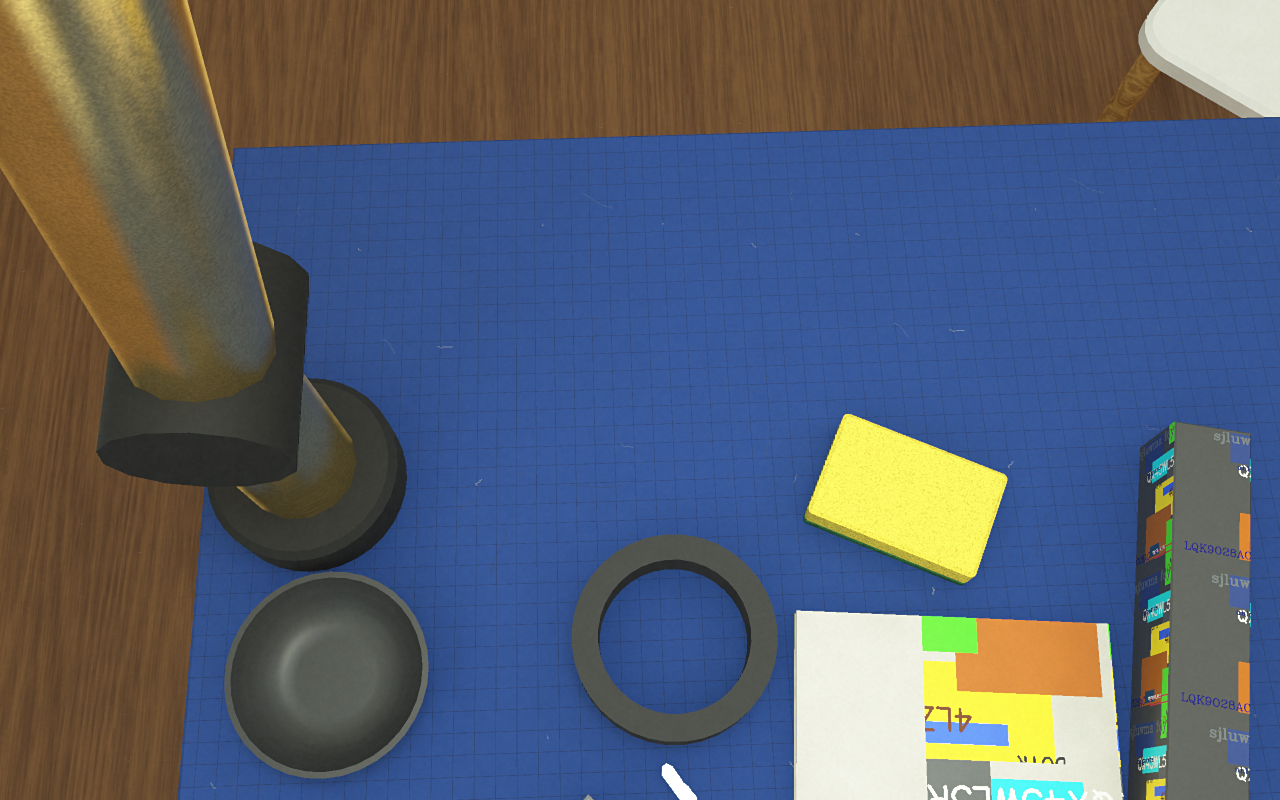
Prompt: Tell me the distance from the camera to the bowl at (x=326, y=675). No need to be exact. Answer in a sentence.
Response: The bowl at (x=326, y=675) sits about 62 cm away.

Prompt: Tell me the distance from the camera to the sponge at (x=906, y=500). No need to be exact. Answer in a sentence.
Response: The sponge at (x=906, y=500) sits about 63 cm away.

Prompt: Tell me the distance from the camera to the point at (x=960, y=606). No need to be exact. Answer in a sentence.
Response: The point at (x=960, y=606) sits about 63 cm away.

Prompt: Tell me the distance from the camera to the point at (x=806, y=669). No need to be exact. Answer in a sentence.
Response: The point at (x=806, y=669) sits about 61 cm away.

